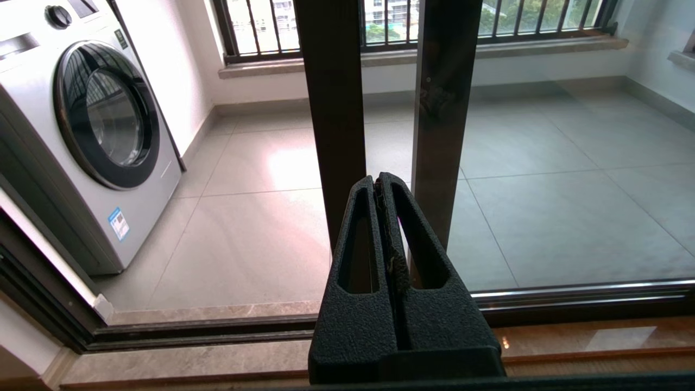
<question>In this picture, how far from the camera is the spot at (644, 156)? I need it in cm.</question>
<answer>It's roughly 166.9 cm from the lens.</answer>
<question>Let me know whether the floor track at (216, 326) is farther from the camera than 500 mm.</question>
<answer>Yep.</answer>
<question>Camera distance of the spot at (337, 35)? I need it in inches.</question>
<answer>The camera is 20.1 in from the spot at (337, 35).</answer>
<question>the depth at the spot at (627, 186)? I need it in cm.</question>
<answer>That's 151.7 cm.</answer>
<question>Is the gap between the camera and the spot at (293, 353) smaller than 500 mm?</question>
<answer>Nope.</answer>
